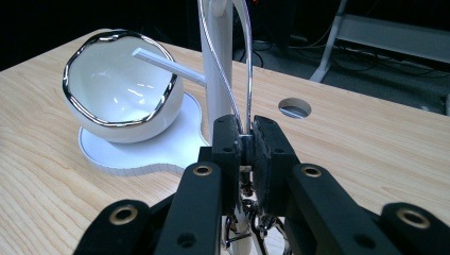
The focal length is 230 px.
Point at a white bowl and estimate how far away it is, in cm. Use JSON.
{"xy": [124, 92], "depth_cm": 31.7}
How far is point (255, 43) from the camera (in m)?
1.949
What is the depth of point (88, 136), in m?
0.304
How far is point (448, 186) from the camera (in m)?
0.255
